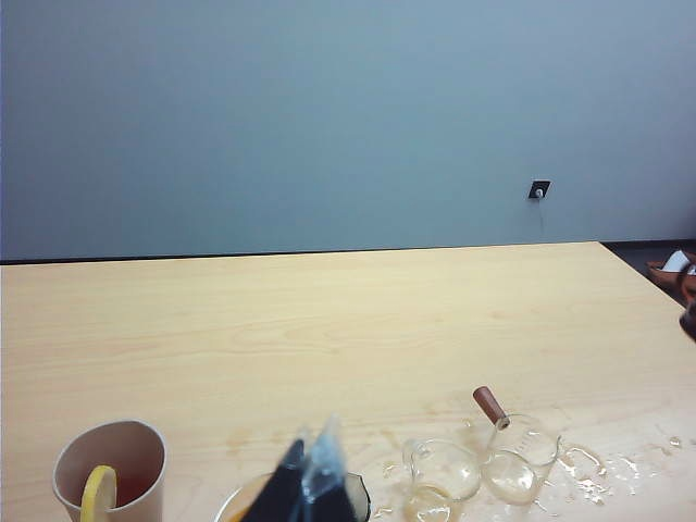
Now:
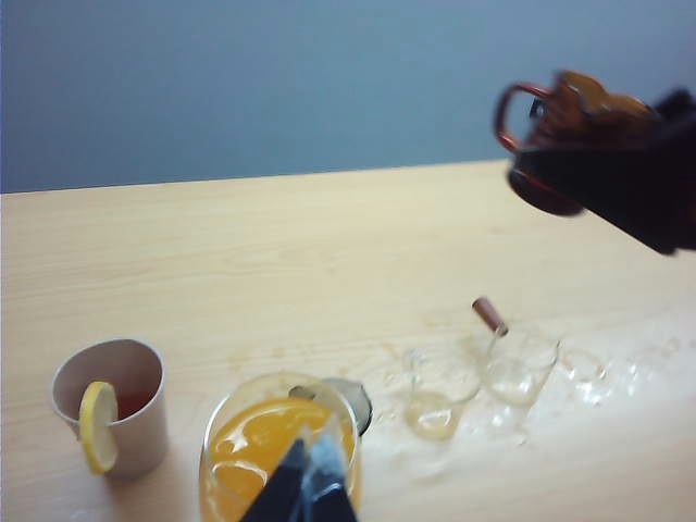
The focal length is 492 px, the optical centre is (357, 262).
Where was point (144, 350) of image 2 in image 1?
[147, 433]
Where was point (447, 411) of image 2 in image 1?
[447, 508]
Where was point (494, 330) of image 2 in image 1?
[495, 421]
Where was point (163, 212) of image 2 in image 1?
[174, 287]
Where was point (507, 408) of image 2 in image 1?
[507, 507]
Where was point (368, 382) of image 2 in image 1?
[367, 472]
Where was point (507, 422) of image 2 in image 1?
[507, 521]
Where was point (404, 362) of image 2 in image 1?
[404, 453]
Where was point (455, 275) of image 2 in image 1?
[456, 361]
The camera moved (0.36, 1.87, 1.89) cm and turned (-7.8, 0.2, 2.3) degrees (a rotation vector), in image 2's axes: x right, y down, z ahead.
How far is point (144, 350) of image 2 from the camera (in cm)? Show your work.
Same point in image 1: (147, 433)
Lens distortion: small
With the camera's turn undone = (147, 433) rotated by (7.8, -0.2, -2.3) degrees = (158, 369)
Disparity in y = 369 - 350 = 19 px
Pixels from centre = 369 - 262 = 107 px
Depth = (focal length * move down - pixels from centre * move ahead) / disparity = (492 * 1.87 - 107 * 1.89) / 19 = (920.04 - 202.23) / 19 = 717.81 / 19 = 37.8 cm
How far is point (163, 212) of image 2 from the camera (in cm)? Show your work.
Same point in image 1: (174, 287)
Lens distortion: small
With the camera's turn undone = (174, 287) rotated by (7.8, -0.2, -2.3) degrees = (172, 227)
Disparity in y = 227 - 212 = 15 px
Pixels from centre = 227 - 262 = -35 px
Depth = (focal length * move down - pixels from centre * move ahead) / disparity = (492 * 1.87 - (-35) * 1.89) / 15 = (920.04 - (-66.15)) / 15 = 986.19 / 15 = 65.7 cm
